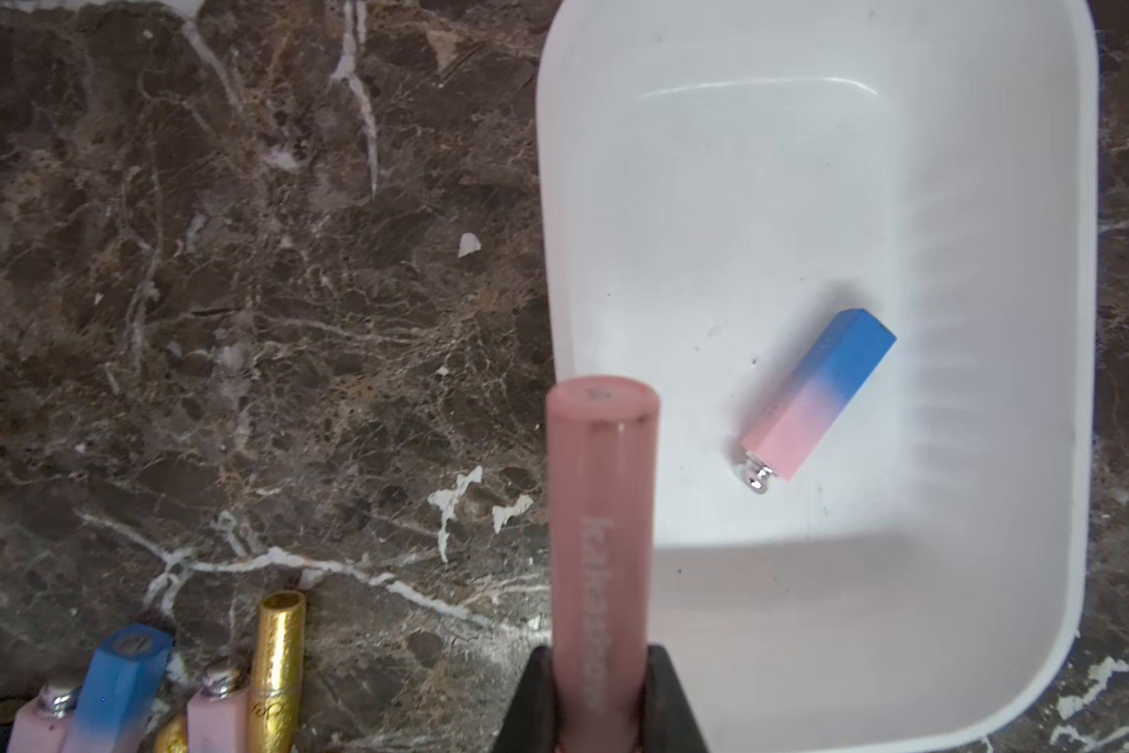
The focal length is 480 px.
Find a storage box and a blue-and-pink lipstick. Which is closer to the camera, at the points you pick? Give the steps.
Storage box: pixel (1088, 345), depth ~ 14.7 cm
Blue-and-pink lipstick: pixel (817, 399), depth ~ 19.0 cm
Comparison: 14.7 < 19.0
Closer: storage box
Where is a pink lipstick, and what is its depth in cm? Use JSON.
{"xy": [601, 505], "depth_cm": 6.5}
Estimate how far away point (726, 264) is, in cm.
20.2
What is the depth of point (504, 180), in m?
0.200
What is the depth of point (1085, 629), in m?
0.229
